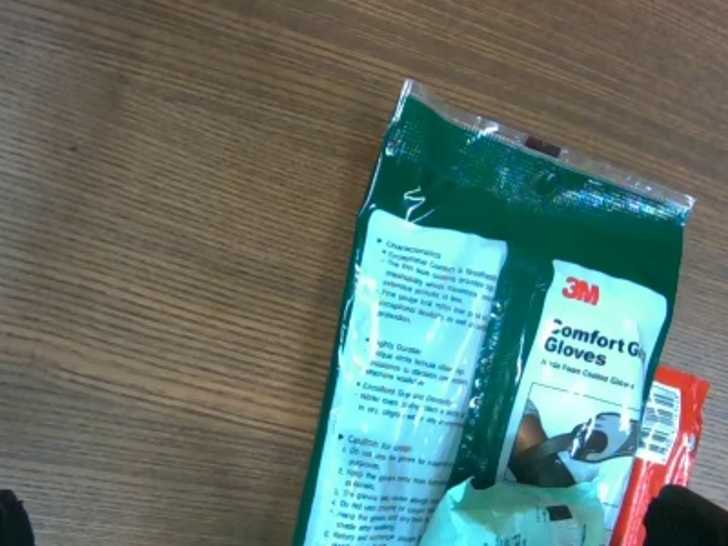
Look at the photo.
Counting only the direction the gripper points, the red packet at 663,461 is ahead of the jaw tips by 12.0 cm.
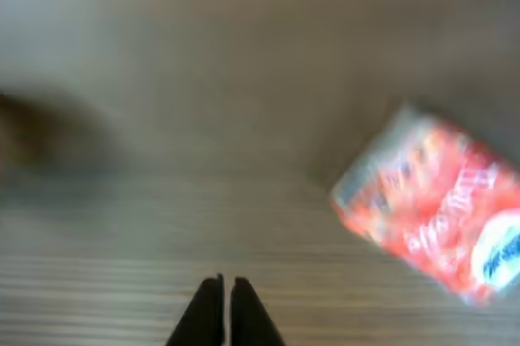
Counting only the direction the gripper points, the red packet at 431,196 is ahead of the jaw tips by 5.8 cm.
